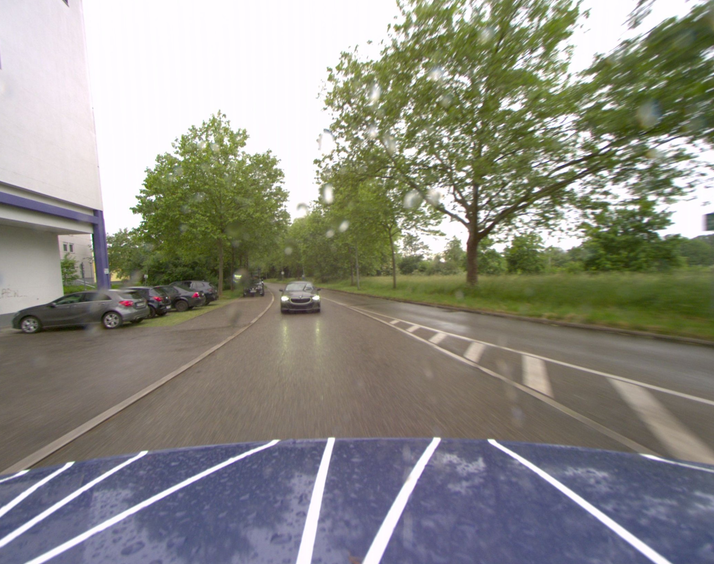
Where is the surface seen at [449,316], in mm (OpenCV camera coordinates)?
(3554, 1354, 12541)

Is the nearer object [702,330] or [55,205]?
[702,330]

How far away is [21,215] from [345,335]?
14.6m

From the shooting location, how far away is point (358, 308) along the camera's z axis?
16.7m

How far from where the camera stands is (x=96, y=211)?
53.7 feet

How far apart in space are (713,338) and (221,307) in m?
19.3

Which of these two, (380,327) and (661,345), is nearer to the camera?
(661,345)

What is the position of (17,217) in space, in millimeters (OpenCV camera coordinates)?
(-14086, -2649, 11798)

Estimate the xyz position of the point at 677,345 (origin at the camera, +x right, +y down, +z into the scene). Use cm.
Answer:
(640, 127, 685)

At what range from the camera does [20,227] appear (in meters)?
13.2

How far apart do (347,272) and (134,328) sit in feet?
127

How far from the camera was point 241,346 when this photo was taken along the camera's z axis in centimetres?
808

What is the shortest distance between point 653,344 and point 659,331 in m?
0.37

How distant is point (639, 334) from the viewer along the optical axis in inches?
298

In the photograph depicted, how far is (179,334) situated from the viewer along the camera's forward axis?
384 inches

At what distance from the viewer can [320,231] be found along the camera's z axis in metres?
34.1

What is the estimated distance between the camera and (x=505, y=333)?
29.1ft

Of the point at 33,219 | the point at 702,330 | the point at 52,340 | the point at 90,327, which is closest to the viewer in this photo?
the point at 702,330

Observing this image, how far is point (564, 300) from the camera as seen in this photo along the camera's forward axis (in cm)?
1188

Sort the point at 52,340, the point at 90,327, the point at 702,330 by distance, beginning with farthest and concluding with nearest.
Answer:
the point at 90,327 > the point at 52,340 > the point at 702,330

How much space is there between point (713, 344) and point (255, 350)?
928cm

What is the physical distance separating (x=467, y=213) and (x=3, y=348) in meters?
19.5

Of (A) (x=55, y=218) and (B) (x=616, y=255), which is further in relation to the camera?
(B) (x=616, y=255)
